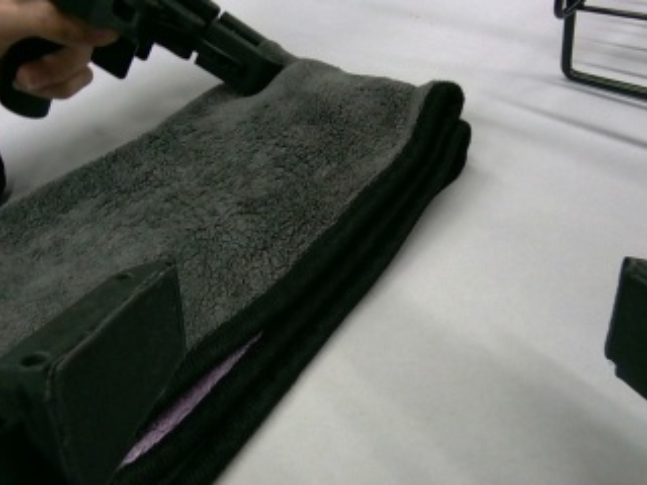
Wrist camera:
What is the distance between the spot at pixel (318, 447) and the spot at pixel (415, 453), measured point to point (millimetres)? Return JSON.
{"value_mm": 29}
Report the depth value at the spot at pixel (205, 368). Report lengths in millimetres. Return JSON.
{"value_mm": 138}
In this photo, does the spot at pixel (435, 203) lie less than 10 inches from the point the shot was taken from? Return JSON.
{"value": true}
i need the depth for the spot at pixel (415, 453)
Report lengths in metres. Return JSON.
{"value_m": 0.120}
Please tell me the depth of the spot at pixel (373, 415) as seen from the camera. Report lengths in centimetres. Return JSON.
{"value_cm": 13.0}
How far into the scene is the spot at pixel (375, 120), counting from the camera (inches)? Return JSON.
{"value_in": 7.1}
